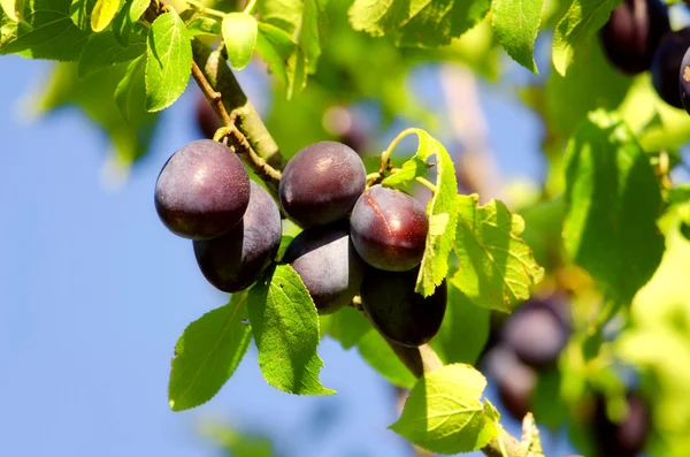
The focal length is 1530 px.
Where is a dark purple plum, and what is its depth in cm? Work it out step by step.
Pixel: (243, 245)
Endpoints: (213, 284), (275, 203)
Size in the image = sqrt((275 - 213)^2 + (284 - 203)^2) = 102 px
Physical size: about 3.5 cm
Depth = focal length * physical size / size in the image = 1530 * 3.5 / 102 = 52.5 cm
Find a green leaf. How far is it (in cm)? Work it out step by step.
Pixel: (612, 207)
Endpoints: (598, 111), (626, 302)
Size in the image = sqrt((626 - 598)^2 + (302 - 111)^2) = 193 px
Physical size: about 8.0 cm
Depth = focal length * physical size / size in the image = 1530 * 8.0 / 193 = 63.4 cm
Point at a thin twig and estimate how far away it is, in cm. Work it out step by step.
Pixel: (234, 130)
Endpoints: (192, 61), (274, 187)
Size in the image = sqrt((274 - 192)^2 + (187 - 61)^2) = 150 px
Physical size: about 5.2 cm
Depth = focal length * physical size / size in the image = 1530 * 5.2 / 150 = 53.0 cm
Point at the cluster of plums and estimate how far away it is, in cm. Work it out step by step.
Pixel: (326, 241)
Endpoints: (160, 174), (445, 287)
Size in the image = sqrt((445 - 160)^2 + (287 - 174)^2) = 307 px
Physical size: about 10.5 cm
Depth = focal length * physical size / size in the image = 1530 * 10.5 / 307 = 52.3 cm
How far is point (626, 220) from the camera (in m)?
0.629
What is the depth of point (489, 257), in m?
0.567
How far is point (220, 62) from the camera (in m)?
0.559
